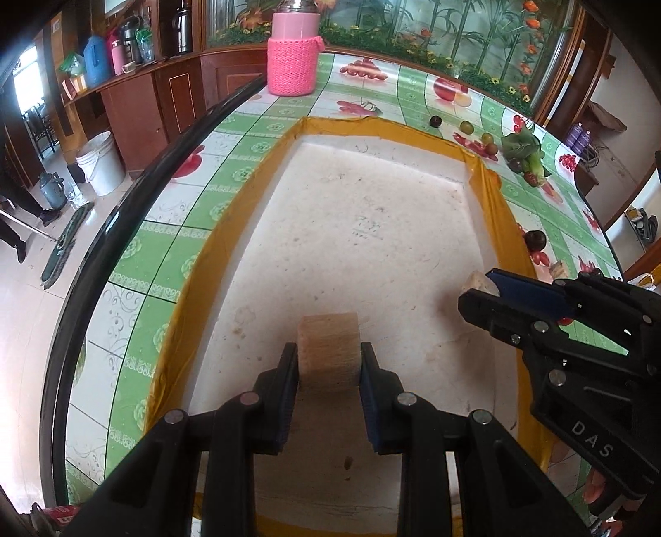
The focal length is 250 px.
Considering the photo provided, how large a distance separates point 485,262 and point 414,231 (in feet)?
0.22

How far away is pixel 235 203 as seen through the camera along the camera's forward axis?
13.0 centimetres

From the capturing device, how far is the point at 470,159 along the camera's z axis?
20.1cm

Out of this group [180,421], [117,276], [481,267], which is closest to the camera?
[180,421]

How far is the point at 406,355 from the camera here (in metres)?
0.14

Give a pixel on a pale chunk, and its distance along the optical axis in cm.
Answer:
(477, 282), 11.8 cm

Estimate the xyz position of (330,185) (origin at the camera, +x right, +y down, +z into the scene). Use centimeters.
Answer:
(0.4, -8.3, 20.2)

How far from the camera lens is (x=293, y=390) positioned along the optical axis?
0.10 meters

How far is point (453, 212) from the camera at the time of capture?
0.684 feet

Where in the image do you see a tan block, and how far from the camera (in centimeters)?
[329,351], 10.1 centimeters

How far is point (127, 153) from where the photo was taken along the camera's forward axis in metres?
1.03

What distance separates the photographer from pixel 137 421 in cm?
9.9

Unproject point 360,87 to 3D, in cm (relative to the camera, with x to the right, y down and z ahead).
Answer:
(6.4, -37.3, 37.1)

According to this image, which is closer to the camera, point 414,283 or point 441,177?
point 414,283

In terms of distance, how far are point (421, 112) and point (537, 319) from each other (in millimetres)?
421

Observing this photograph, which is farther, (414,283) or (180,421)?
(414,283)

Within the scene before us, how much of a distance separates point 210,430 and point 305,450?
0.06 metres

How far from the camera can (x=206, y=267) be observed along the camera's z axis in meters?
0.11

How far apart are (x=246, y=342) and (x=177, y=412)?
6.6cm
